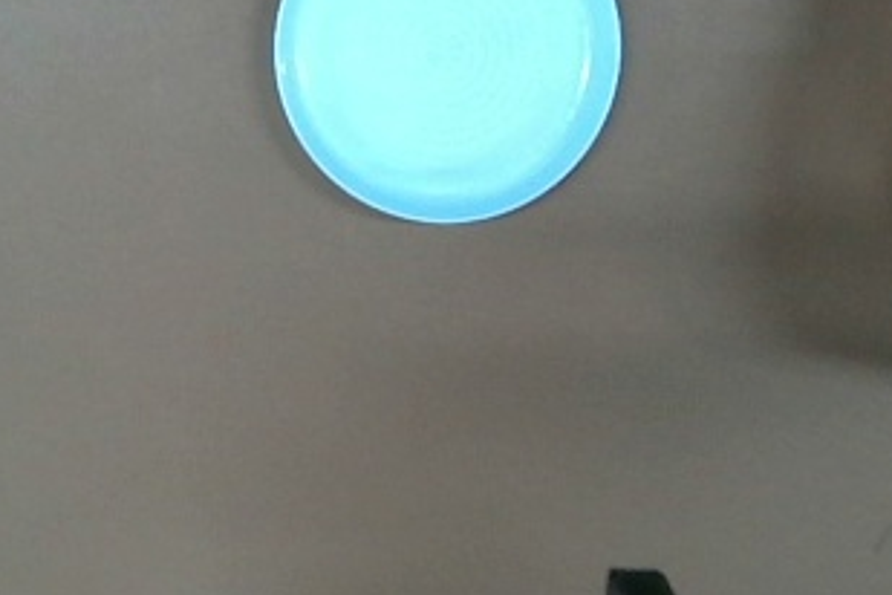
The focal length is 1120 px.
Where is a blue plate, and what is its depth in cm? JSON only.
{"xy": [446, 15], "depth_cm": 61.0}
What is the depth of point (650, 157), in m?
0.628
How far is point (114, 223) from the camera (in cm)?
62.6
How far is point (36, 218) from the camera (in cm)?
62.5
